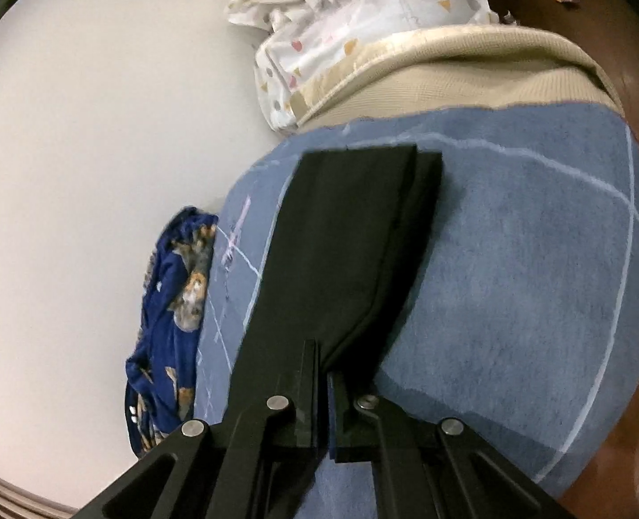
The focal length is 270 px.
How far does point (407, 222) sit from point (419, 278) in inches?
0.90

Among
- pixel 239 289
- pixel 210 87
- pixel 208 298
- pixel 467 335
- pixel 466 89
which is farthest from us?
pixel 210 87

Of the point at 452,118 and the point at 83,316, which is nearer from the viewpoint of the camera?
the point at 452,118

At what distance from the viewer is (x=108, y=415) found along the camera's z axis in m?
0.594

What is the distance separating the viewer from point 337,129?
0.256 meters

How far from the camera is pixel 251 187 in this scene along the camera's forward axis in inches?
15.18

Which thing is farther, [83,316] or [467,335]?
[83,316]

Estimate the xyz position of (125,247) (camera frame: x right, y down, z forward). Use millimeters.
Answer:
(-495, -38, 575)

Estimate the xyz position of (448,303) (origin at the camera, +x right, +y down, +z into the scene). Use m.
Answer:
(0.046, 0.015, 0.089)

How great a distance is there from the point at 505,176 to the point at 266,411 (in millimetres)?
115

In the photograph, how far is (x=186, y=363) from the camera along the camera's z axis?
1.686ft

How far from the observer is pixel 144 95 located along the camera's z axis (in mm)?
519

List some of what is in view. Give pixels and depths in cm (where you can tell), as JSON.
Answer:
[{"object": "pants", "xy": [347, 251]}, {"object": "patterned white pillow", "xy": [343, 42], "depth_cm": 32.5}]

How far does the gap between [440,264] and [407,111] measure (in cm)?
18.3

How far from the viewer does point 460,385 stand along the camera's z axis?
75 millimetres

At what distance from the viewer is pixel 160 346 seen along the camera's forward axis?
517 millimetres

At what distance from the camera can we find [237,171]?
67.4 cm

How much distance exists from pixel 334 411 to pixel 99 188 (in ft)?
2.476
